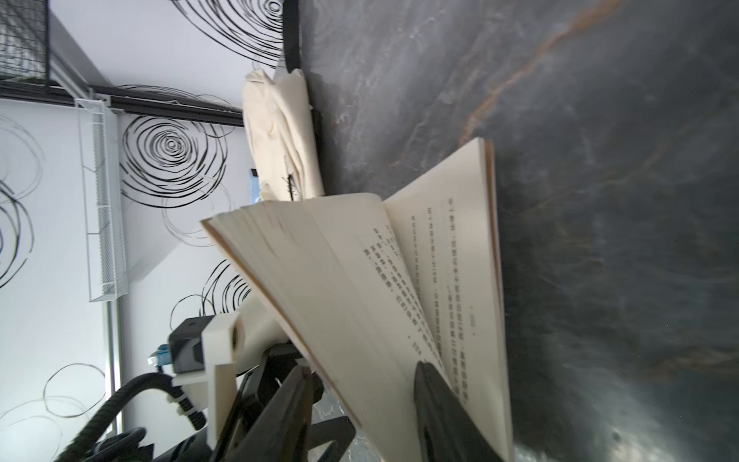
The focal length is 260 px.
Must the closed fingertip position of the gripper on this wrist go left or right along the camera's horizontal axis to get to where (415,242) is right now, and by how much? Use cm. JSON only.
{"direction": "right", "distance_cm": 2.9}

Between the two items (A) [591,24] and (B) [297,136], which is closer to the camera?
(A) [591,24]

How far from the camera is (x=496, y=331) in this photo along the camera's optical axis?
105 millimetres

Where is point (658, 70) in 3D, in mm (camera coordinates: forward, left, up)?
(74, -86, 43)

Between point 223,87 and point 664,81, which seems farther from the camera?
point 223,87

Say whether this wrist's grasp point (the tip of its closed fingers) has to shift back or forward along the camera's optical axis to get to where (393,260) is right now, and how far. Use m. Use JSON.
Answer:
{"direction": "forward", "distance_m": 0.040}

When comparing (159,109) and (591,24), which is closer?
(591,24)

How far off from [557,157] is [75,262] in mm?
986

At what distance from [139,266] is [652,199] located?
961 mm

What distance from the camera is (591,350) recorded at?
0.09m

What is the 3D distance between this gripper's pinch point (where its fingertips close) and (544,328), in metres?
0.07

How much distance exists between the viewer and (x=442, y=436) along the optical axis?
0.07 meters

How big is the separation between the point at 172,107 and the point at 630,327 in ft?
3.23

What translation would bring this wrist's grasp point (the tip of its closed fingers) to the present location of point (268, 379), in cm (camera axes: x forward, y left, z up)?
(16.1, 9.4, -8.8)

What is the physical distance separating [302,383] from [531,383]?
96 mm

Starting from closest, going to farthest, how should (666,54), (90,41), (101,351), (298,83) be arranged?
(666,54), (298,83), (90,41), (101,351)

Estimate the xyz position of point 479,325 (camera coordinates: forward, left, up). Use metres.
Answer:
(0.110, -0.050, -0.038)

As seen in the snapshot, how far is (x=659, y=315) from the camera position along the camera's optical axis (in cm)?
7.6

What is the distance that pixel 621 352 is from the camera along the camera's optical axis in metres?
0.08

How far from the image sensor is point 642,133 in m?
0.08

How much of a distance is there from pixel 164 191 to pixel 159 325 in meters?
0.36

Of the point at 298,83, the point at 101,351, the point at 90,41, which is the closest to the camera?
the point at 298,83

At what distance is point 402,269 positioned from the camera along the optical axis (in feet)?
0.45

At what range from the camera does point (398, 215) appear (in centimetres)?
15.4

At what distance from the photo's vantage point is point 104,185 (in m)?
0.66

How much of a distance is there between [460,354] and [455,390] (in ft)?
0.05

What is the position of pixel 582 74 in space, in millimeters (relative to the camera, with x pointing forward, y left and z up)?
(90, -77, 51)
